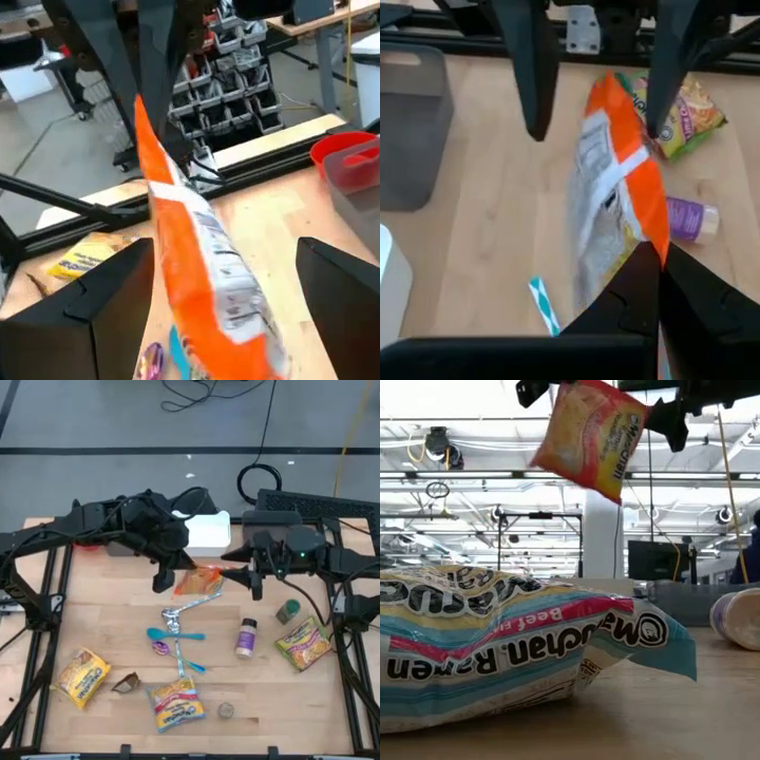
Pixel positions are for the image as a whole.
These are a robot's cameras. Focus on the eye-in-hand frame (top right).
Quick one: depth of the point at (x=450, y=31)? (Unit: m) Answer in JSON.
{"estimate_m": 0.600}
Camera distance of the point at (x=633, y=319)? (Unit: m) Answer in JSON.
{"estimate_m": 0.062}
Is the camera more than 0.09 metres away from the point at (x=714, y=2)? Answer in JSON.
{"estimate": true}
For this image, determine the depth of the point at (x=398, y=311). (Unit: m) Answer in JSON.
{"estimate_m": 0.387}
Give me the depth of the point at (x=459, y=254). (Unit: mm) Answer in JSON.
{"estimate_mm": 435}
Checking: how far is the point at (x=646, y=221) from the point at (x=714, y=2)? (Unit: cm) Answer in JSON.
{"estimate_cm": 11.1}
